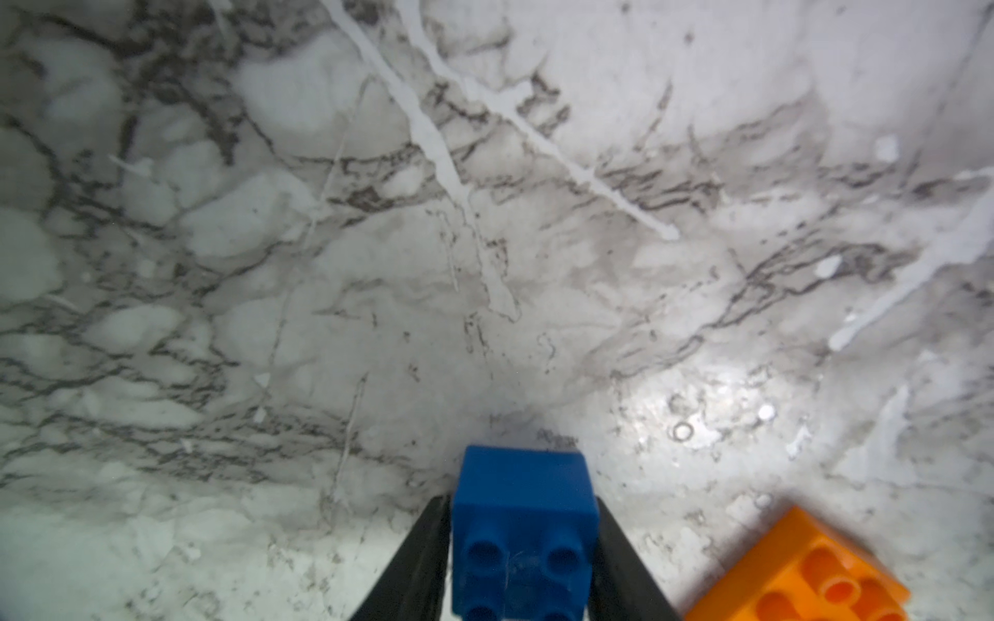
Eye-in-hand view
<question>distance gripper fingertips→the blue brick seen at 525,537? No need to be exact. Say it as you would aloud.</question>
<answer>One inch.</answer>
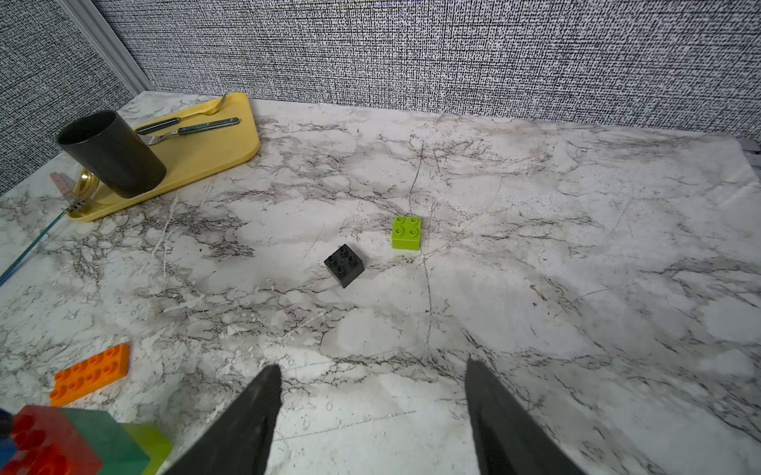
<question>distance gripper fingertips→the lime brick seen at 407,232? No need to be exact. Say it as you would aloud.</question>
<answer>Nine inches.</answer>
